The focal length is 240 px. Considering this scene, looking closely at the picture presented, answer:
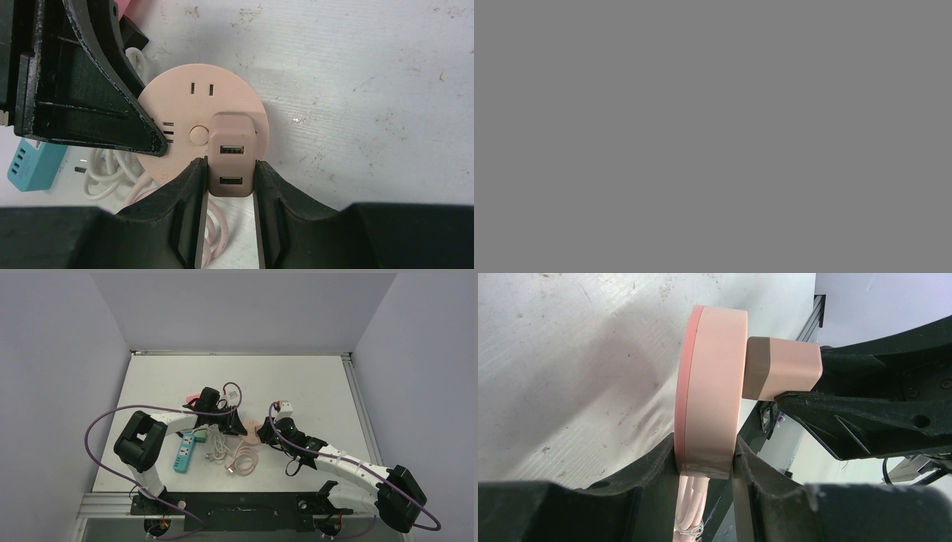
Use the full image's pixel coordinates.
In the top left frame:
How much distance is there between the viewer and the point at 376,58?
21.6cm

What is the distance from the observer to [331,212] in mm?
72

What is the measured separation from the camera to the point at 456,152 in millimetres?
190

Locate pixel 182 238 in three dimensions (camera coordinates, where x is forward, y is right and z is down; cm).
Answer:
(8.3, -1.8, 3.6)

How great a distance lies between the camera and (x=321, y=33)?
235mm

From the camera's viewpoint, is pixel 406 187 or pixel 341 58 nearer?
pixel 406 187

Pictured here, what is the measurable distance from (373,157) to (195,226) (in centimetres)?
17.2

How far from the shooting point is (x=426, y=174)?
0.640 ft

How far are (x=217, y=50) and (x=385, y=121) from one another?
7.22 inches

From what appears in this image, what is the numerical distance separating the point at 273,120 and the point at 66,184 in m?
0.30

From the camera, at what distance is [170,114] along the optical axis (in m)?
0.17

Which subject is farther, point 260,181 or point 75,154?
point 75,154

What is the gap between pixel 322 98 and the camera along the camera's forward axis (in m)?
0.23

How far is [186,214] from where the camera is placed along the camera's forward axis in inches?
3.46

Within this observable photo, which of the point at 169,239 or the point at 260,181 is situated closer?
the point at 169,239

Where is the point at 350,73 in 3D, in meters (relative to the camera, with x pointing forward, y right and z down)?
(0.223, 0.107, -0.056)

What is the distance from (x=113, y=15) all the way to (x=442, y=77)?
0.27 metres
